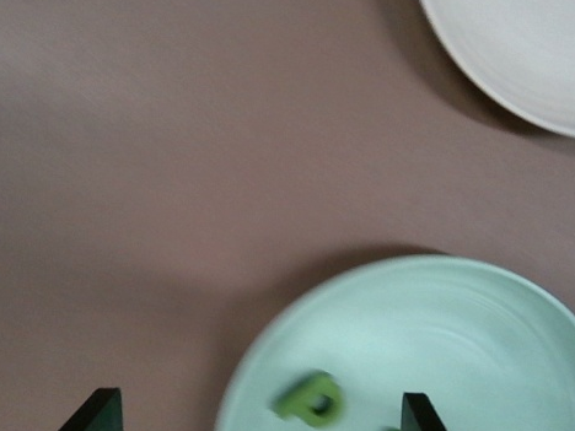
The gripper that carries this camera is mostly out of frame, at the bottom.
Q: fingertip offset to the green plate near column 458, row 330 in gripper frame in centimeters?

right 9.4 cm / up 0.7 cm / forward 7.8 cm

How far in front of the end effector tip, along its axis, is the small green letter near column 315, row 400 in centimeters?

7.4 cm

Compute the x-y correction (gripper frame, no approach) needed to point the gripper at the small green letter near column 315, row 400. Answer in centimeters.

right 2.2 cm / down 2.8 cm

